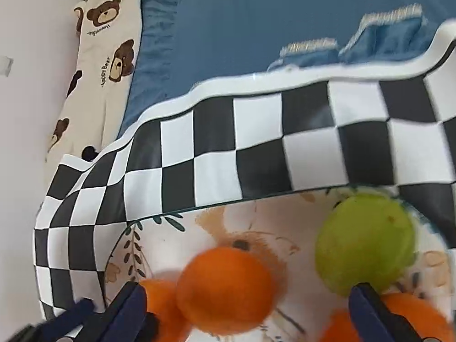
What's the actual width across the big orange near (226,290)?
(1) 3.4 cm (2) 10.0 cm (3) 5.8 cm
3
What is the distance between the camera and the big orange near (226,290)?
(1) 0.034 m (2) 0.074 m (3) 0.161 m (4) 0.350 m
3
